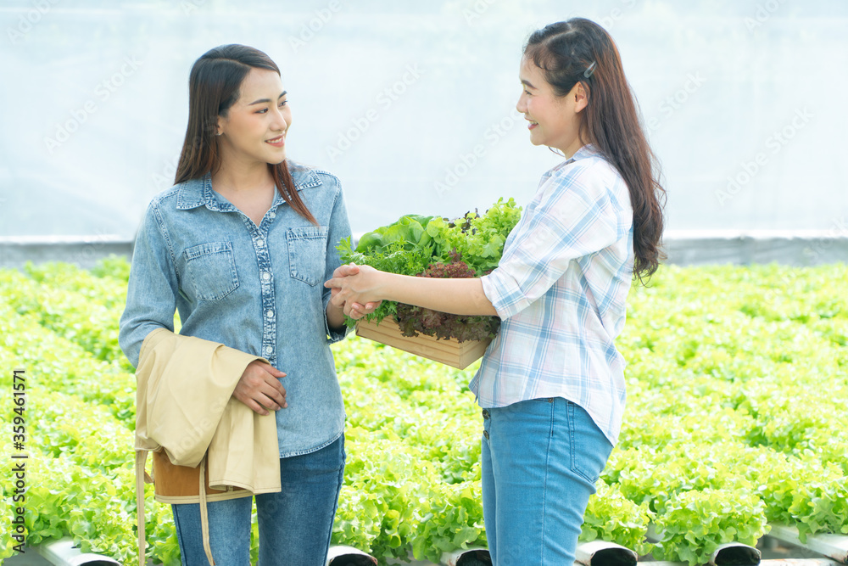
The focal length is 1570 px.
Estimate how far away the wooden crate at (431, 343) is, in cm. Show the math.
Opposite edges: (355, 326), (484, 355)
Real size ≈ 34.6 cm
Size in pixels = √((484 - 355)² + (355 - 326)²) = 132 px
Distance from the camera = focal length · real size / size in pixels = 1570 · 34.6 / 132 = 411.5 cm
